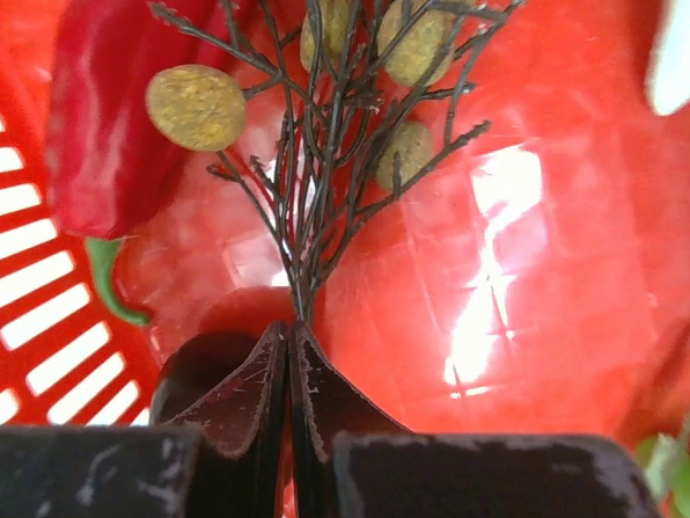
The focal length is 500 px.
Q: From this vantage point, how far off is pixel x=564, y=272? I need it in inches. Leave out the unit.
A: 7.4
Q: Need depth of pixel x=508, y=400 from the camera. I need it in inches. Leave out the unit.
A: 8.2
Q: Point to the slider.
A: Not in frame
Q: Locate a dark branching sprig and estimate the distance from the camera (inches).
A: x=321, y=175, 6.2 inches
